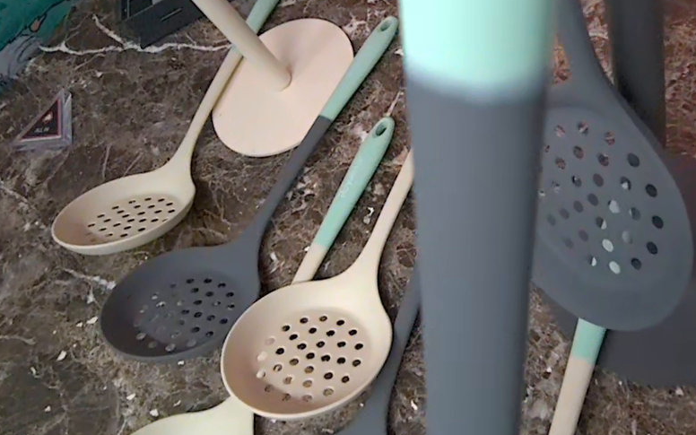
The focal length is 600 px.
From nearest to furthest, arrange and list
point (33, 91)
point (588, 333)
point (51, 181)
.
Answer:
point (588, 333), point (51, 181), point (33, 91)

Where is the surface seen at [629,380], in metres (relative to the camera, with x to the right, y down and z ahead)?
(0.160, 0.087, 0.331)

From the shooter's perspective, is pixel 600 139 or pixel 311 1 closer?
pixel 600 139

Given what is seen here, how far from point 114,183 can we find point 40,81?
0.779 feet

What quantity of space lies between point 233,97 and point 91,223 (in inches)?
5.81

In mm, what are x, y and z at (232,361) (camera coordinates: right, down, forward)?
(-65, 79, 396)

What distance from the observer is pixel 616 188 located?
0.731 ft

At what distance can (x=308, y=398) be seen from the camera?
38.2 cm

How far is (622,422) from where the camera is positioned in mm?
325

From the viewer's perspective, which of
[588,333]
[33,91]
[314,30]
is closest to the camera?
[588,333]

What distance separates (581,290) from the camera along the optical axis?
0.256 meters

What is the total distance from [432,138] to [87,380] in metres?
0.507

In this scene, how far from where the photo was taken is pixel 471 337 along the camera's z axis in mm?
67

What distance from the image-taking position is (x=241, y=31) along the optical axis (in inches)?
19.49

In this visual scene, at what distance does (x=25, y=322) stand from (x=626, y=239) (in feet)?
1.646

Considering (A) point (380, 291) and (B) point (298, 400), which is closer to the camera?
(B) point (298, 400)

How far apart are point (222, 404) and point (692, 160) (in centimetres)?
34.4

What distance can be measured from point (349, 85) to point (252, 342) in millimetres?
205

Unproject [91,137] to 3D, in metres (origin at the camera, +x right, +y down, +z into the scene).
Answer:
(-0.242, -0.076, 0.640)

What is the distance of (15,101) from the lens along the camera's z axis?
722 mm

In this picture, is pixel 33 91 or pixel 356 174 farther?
pixel 33 91

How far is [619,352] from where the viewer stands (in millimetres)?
335

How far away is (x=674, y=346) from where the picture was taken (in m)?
0.323
